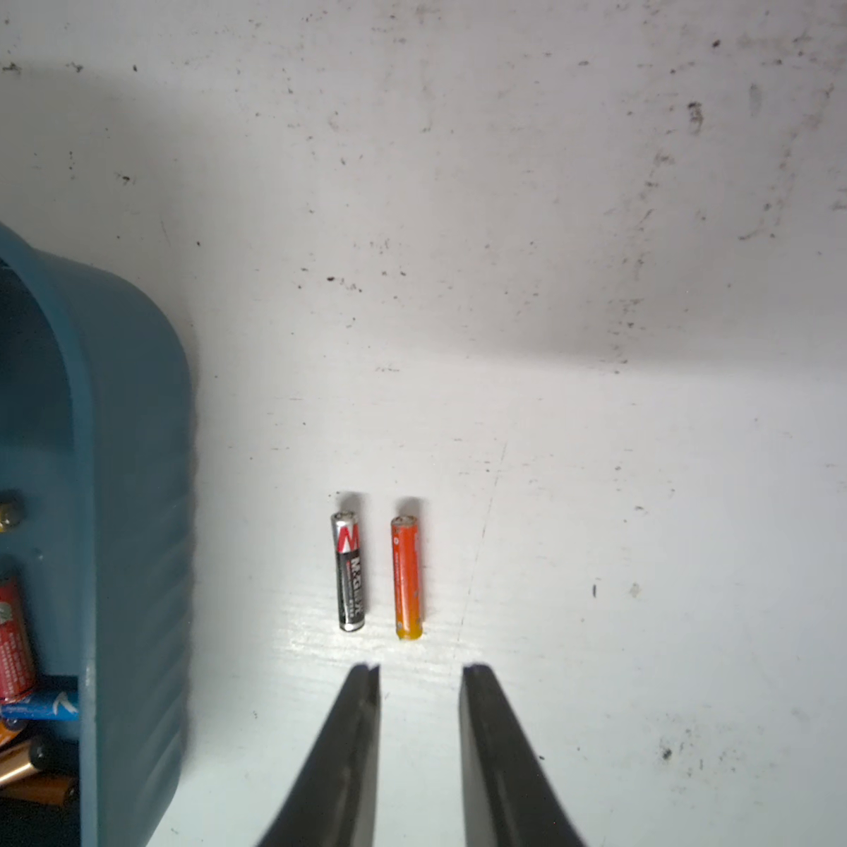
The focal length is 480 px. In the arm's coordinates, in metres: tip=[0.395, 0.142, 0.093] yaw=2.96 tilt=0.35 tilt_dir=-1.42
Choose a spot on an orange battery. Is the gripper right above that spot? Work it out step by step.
Orange battery: pixel (404, 524)
Spot straight below the gripper: (436, 534)
Gap right in the picture ≈ -0.012 m
Gap up in the picture ≈ 0.006 m
Picture right, in the arm's axes = (cos(yaw), sin(yaw)) = (cos(2.96), sin(2.96)) = (-0.984, 0.181)
Picture up, in the arm's axes = (-sin(yaw), cos(yaw)) = (-0.181, -0.984)
Move = gap right * picture right + gap up * picture up = -0.012 * (-0.984, 0.181) + 0.006 * (-0.181, -0.984) = (0.011, -0.008) m
New position = tip + move = (0.395, 0.142) + (0.011, -0.008) = (0.406, 0.134) m
Distance to move = sqrt(0.011^2 + (-0.008)^2) = 0.014 m
Lined up (within 0.02 m)? 0.014 < 0.02, so yes
